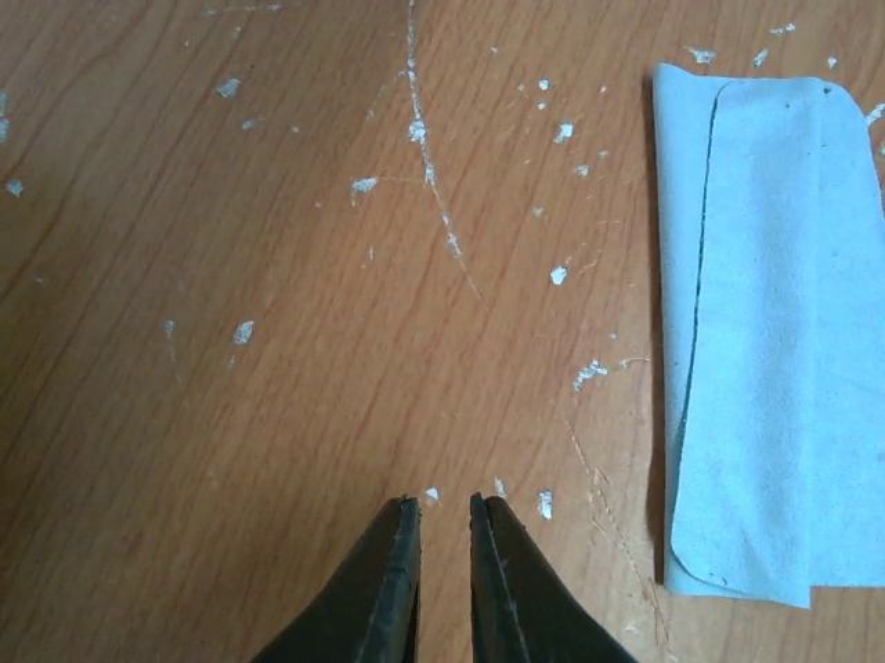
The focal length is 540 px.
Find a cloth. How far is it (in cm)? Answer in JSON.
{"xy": [772, 227], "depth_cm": 14.4}
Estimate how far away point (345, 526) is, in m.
0.125
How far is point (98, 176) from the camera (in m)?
0.139
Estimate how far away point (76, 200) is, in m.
0.137
